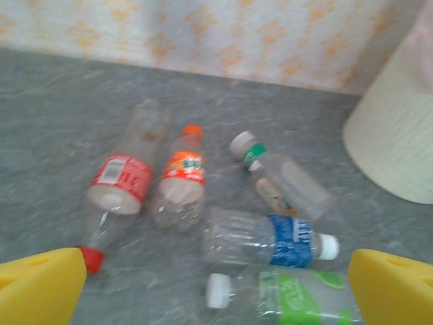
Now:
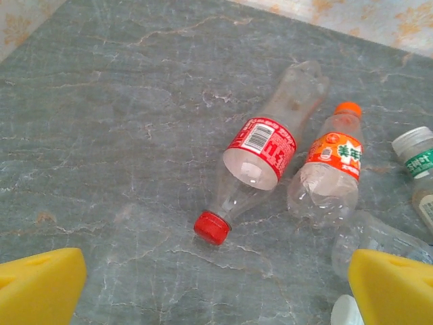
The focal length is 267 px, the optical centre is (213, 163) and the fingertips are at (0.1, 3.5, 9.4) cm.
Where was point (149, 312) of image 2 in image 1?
out of view
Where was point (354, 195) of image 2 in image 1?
[202, 195]
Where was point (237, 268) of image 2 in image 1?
[123, 288]
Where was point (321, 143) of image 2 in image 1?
[169, 162]
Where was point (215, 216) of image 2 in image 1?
[86, 248]
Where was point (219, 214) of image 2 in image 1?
[90, 245]
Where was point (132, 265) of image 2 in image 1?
out of view
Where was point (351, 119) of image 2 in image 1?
[190, 138]
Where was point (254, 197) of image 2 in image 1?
[122, 222]
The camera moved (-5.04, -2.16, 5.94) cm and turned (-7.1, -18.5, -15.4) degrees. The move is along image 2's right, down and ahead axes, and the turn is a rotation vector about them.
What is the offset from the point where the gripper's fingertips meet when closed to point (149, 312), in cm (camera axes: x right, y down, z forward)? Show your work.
Match in image 1: out of view, so can't triangulate
Depth ≈ 23.1 cm
Right of the camera ≈ -5.6 cm
Down from the camera ≈ 13.1 cm
Offset = (right, down, depth) - fingertips = (-5.6, 13.1, 23.1) - (0.1, 3.5, 9.4) = (-5.7, 9.6, 13.7) cm
Would the fingertips close on that exact spot? no
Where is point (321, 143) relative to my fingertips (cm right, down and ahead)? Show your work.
Match in image 1: (169, 162)
Lens distortion: small
With the camera's turn undone = (169, 162) rotated by (7.1, 18.5, 15.4) degrees = (261, 129)
Parallax in x = 261 - 321 = -60 px
Pixels from centre = 261 - 213 = 48 px
Depth = (focal length × move right - pixels from centre × move ahead) / parallax = (267 × (-5.04) - 48 × 5.94) / (-60) = (-1345.68 - 285.12) / (-60) = -1630.8 / (-60) = 27.2 cm
Right of the camera ≈ 11.2 cm
Down from the camera ≈ -2.0 cm
Offset = (right, down, depth) - fingertips = (11.2, -2.0, 27.2) - (0.1, 3.5, 9.4) = (11.1, -5.5, 17.8) cm
Would the fingertips close on that exact spot? no
